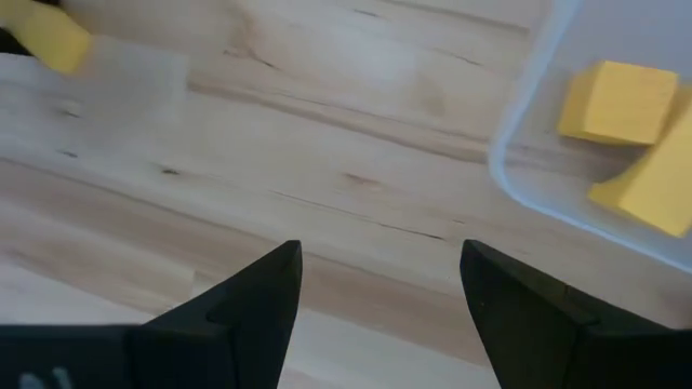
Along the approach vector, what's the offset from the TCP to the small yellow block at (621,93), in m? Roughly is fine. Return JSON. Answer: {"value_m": 0.05}
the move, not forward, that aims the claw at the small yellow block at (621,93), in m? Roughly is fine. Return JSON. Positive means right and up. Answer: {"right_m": 0.10, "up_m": 0.05}
